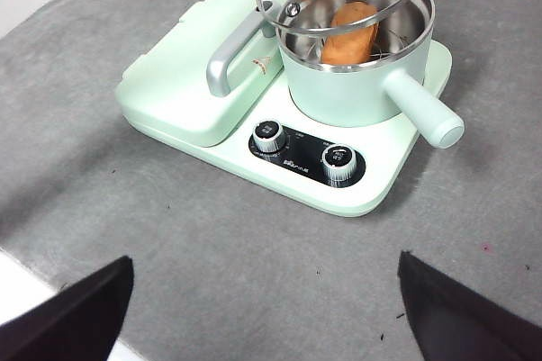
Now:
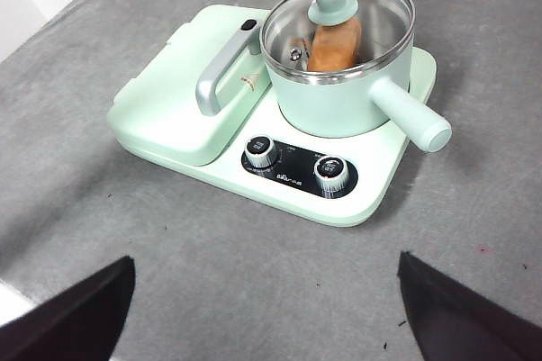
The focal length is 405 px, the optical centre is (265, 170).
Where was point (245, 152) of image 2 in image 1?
[253, 136]
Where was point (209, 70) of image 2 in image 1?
[221, 51]
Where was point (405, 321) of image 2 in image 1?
[403, 314]
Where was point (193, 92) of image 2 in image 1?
[203, 71]
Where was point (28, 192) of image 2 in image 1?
[32, 163]
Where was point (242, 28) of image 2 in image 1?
[257, 9]
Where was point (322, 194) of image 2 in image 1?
[328, 182]
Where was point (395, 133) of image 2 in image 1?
[406, 126]
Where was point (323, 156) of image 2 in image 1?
[332, 144]
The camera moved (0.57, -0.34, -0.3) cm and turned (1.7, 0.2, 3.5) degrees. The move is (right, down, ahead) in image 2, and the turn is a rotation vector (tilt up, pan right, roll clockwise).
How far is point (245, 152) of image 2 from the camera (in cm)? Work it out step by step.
Match in image 1: (253, 136)
Lens distortion: small
Corrected for the turn = (253, 136) rotated by (-1.7, -0.2, -3.5) degrees = (250, 149)
Parallax in x = 250 - 245 = 5 px, too small to triangulate
Depth by eye ≈ 45.3 cm
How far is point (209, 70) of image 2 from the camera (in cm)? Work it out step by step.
Match in image 1: (221, 51)
Lens distortion: small
Corrected for the turn = (221, 51) rotated by (-1.7, -0.2, -3.5) degrees = (213, 67)
Parallax in x = 213 - 209 = 4 px, too small to triangulate
Depth by eye ≈ 45.4 cm
